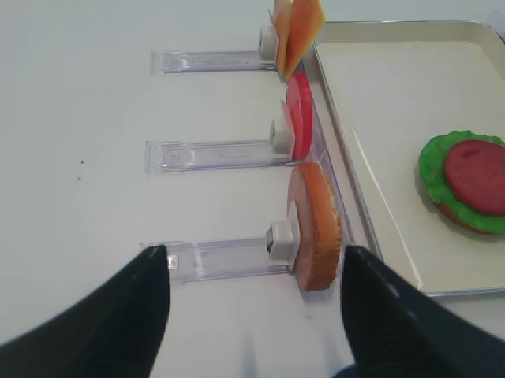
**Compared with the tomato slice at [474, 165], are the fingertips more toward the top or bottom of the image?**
bottom

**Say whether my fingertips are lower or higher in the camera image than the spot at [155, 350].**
higher

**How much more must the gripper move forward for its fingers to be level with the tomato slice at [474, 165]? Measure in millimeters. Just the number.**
241

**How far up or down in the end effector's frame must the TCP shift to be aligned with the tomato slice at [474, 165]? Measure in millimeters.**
down 59

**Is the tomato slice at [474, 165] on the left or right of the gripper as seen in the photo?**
right

